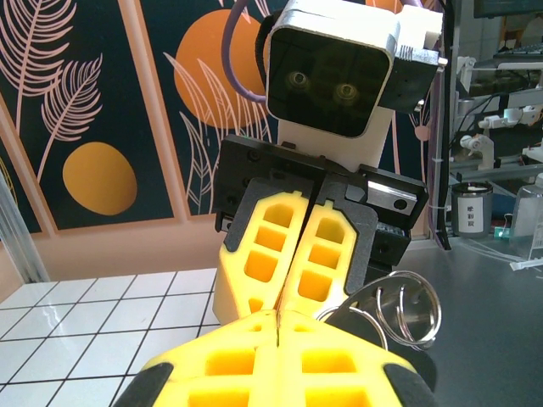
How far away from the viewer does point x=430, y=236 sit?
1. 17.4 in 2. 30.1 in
2. 30.1 in
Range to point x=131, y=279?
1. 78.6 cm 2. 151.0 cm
1. 78.6 cm
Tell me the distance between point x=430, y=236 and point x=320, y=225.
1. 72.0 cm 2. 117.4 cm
1. 72.0 cm
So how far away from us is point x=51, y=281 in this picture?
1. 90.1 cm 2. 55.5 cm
1. 90.1 cm
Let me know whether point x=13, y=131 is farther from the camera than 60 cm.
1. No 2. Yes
2. Yes
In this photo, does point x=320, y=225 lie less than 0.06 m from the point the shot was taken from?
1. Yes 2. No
2. No
